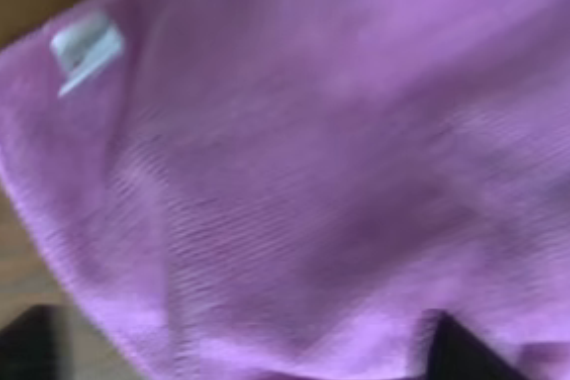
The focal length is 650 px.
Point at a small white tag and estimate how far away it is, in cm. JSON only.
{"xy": [88, 44], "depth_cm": 21.0}
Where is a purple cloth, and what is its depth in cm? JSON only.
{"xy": [414, 121], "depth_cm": 22.2}
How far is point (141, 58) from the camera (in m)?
0.211
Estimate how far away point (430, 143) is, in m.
0.214
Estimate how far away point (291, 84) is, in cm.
22.5
